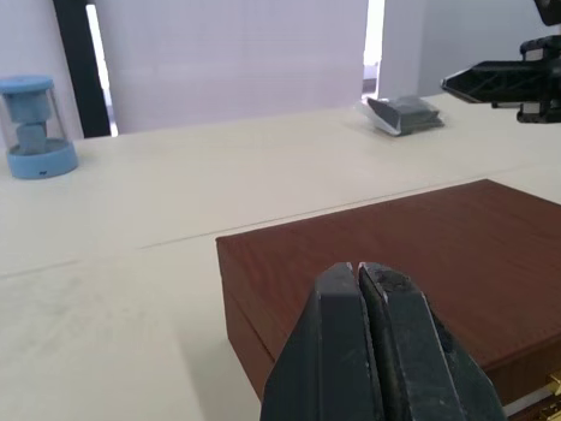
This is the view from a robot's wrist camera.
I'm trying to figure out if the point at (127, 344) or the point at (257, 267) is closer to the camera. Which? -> The point at (257, 267).
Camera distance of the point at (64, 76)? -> About 868 millimeters.
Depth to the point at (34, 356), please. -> About 314 millimeters.
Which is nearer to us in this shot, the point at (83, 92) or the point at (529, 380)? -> The point at (529, 380).
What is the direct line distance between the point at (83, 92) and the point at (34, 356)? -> About 662 millimeters.
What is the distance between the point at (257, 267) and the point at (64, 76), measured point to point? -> About 763 millimeters.
